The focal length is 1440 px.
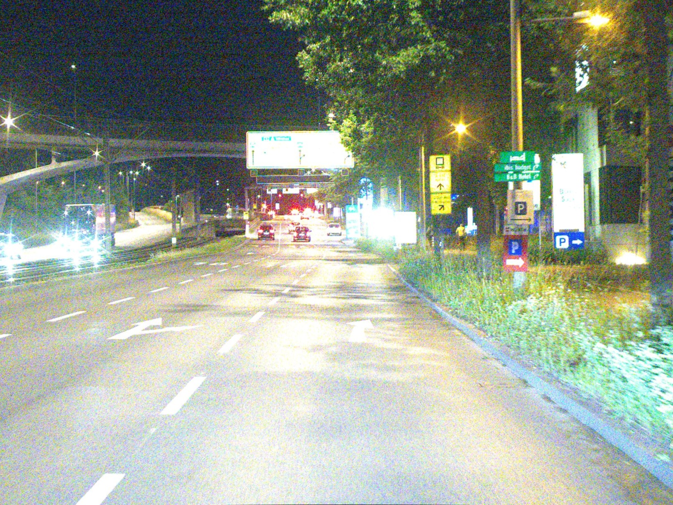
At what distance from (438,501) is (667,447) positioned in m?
1.96

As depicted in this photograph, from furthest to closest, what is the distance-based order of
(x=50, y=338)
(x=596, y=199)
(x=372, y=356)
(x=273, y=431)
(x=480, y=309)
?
(x=596, y=199) → (x=480, y=309) → (x=50, y=338) → (x=372, y=356) → (x=273, y=431)

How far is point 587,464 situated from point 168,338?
11.2m

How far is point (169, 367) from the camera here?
16.1 meters

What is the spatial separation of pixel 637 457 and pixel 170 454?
3154 millimetres

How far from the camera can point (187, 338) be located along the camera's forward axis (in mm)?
20342

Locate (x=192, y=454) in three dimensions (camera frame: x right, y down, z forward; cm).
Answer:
(-99, 137, 988)

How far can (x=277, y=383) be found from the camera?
1461 cm

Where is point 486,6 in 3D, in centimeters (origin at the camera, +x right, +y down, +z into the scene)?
(325, -530, 3125)

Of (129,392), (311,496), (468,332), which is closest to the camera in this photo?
(311,496)

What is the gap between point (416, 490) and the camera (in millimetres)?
8602

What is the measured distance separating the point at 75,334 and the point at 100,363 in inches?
182

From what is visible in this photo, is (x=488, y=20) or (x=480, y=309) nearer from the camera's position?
(x=480, y=309)

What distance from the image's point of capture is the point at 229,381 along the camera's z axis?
48.2ft

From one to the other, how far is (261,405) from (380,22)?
67.6ft

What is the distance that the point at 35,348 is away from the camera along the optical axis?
18.1 meters

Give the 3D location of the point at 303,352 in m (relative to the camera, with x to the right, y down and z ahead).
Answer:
(-0.42, 1.26, 18.31)

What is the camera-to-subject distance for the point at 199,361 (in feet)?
54.8

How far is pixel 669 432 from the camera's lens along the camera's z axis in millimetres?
9631

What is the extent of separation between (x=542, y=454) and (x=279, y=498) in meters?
2.46

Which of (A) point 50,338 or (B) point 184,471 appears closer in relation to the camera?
(B) point 184,471

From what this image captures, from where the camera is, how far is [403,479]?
894 centimetres

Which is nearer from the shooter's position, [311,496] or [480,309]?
[311,496]
